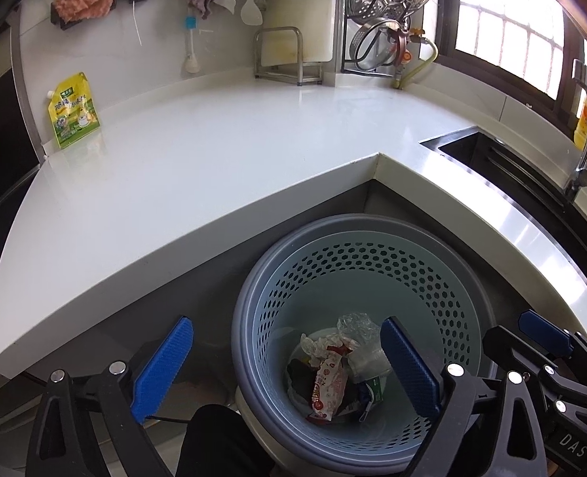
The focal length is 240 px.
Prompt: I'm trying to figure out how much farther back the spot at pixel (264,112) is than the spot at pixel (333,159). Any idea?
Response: 4.5 inches

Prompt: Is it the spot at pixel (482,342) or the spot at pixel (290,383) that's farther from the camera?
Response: The spot at pixel (290,383)

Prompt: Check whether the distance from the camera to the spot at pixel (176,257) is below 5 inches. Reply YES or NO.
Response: NO

